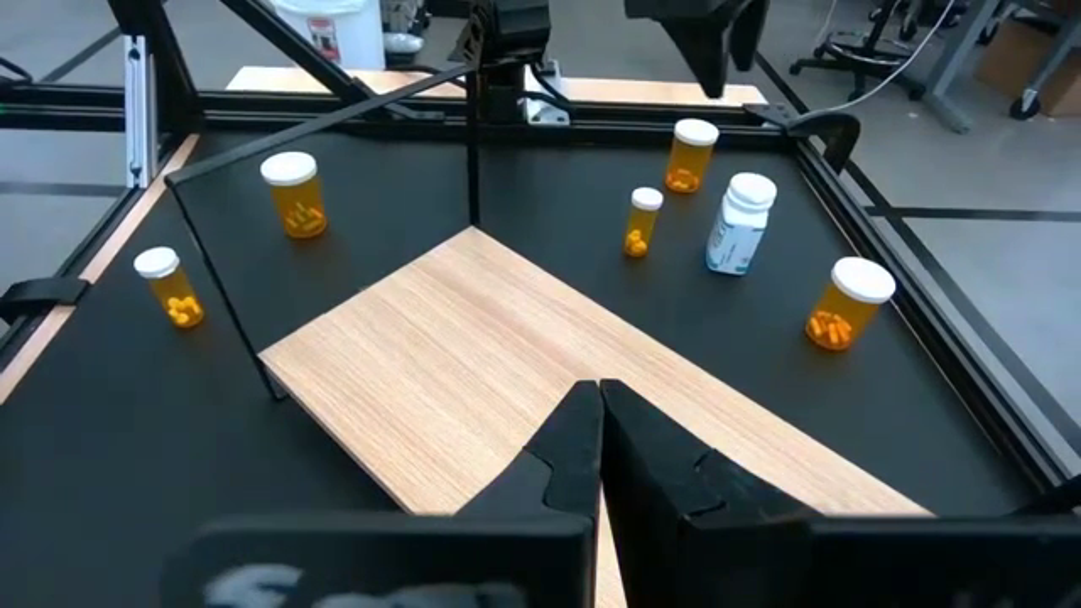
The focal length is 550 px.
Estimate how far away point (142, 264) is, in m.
0.389
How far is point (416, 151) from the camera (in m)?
0.628
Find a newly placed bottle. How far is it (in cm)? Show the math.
Position in the image: (752, 188)
Edge pixels: (723, 272), (758, 175)
Apparent size = √((758 - 723)² + (272 - 175)²) = 103 px
Real size ≈ 9.1 cm
Distance from the camera = focal length · real size / apparent size = 550 · 9.1 / 103 = 48.6 cm
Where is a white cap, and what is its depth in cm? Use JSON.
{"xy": [865, 281], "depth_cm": 41.6}
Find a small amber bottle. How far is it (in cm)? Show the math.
Position in the image: (647, 200)
Edge pixels: (637, 255), (649, 189)
Apparent size = √((649 - 637)² + (255 - 189)²) = 67 px
Real size ≈ 6.4 cm
Distance from the camera = focal length · real size / apparent size = 550 · 6.4 / 67 = 52.5 cm
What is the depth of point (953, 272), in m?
1.928
